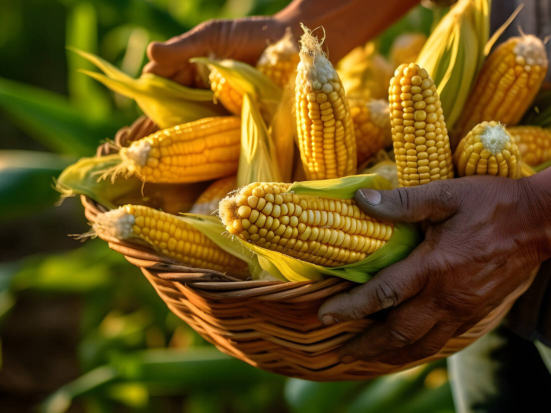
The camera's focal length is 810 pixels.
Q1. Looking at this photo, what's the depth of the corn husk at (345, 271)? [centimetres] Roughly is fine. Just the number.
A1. 69

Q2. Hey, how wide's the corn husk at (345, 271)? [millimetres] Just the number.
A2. 84

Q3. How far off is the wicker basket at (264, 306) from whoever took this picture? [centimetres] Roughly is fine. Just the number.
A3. 69

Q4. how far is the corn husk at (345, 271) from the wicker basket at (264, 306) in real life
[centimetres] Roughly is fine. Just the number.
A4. 7

